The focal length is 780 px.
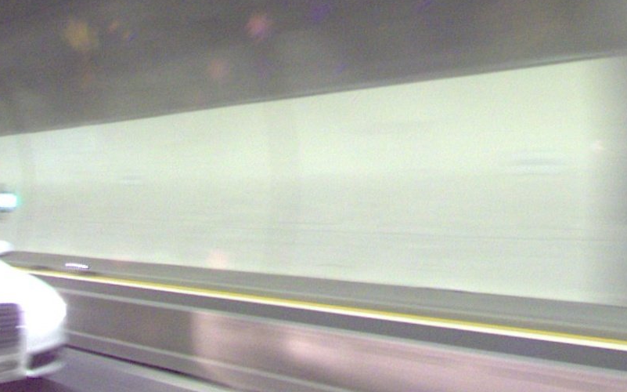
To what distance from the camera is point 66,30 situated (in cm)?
1673

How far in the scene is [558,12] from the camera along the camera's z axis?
9.49m

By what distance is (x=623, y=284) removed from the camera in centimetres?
907

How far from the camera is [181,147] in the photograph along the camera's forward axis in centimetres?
1597

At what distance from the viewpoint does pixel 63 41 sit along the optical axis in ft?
56.2

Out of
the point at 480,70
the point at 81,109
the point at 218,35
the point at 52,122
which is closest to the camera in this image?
the point at 480,70

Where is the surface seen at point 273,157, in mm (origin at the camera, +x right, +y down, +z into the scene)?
(-683, -663, 13987)

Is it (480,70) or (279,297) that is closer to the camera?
(480,70)

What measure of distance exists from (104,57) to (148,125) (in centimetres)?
160

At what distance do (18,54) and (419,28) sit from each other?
11.4 metres

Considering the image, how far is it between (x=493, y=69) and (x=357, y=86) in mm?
2524

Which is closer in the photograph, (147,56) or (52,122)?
(147,56)

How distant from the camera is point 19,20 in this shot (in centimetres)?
1757

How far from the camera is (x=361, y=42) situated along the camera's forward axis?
38.6 feet

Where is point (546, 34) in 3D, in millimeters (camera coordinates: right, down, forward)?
(2974, -1988, 9678)

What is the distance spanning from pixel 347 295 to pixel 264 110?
4.33 m

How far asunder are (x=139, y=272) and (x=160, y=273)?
0.67m

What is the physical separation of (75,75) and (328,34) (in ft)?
25.8

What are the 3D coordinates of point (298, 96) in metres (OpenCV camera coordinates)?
(-0.22, -1.62, 13.20)

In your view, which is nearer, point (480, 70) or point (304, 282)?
point (480, 70)

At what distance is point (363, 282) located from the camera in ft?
39.3

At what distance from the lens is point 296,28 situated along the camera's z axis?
12.6 meters

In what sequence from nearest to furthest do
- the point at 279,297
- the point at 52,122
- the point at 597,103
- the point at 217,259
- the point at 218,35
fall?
1. the point at 597,103
2. the point at 279,297
3. the point at 218,35
4. the point at 217,259
5. the point at 52,122
